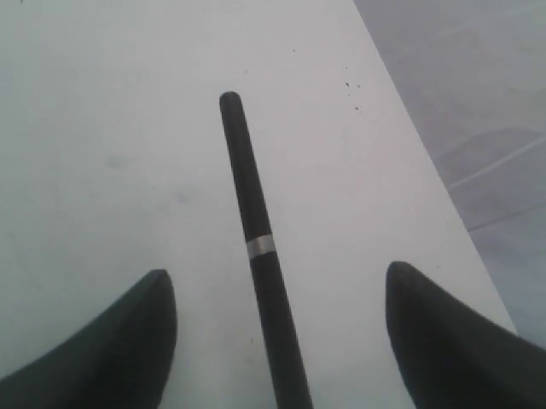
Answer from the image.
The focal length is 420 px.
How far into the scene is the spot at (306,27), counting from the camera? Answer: Somewhere near 0.316 m.
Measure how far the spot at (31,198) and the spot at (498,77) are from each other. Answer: Somewhere around 0.421 m.
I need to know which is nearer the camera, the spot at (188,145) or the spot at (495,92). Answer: The spot at (188,145), it seems.
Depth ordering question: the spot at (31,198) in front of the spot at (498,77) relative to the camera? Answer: yes
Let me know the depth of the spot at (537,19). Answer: Estimated at 0.386 m.
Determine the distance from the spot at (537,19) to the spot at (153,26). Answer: Best guess: 0.358 m.
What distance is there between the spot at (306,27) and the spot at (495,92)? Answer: roughly 0.218 m
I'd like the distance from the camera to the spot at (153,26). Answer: Maybe 0.205 m.
